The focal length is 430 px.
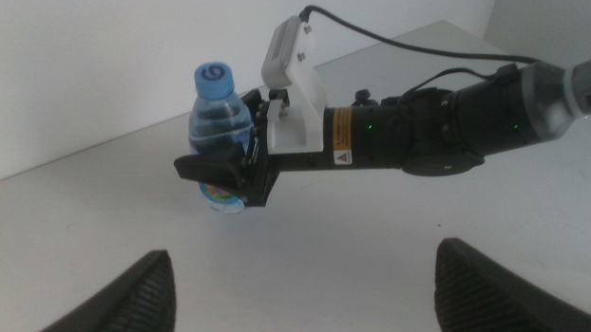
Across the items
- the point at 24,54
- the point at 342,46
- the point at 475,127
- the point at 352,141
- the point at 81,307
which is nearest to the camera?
the point at 81,307

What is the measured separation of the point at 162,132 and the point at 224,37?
0.16m

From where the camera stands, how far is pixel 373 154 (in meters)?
0.36

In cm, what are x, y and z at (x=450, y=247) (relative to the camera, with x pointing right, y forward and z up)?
(3.9, 10.8, -2.0)

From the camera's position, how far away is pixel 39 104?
50.8 centimetres

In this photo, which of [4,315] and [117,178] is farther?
[117,178]

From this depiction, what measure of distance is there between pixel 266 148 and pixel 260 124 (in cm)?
2.7

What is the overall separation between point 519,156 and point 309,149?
13.54 inches

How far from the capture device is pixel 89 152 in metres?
0.58

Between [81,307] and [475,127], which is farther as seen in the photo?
[475,127]

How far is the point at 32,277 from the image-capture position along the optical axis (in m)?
0.44

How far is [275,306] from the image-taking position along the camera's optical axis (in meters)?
0.41

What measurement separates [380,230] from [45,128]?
1.378ft

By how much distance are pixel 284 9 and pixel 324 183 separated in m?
0.26

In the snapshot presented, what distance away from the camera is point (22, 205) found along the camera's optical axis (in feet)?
1.69

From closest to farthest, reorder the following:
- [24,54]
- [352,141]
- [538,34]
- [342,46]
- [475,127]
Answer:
1. [475,127]
2. [352,141]
3. [24,54]
4. [342,46]
5. [538,34]

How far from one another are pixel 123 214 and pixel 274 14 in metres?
0.34

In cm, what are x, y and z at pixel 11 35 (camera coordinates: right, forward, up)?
(-29.1, 44.5, 13.4)

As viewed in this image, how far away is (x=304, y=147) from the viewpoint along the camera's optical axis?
369mm

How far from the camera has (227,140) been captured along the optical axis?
381 mm

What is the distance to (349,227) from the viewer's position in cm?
48.3

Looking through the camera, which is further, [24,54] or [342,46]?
[342,46]

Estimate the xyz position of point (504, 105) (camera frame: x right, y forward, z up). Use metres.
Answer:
(0.146, 0.301, 0.042)
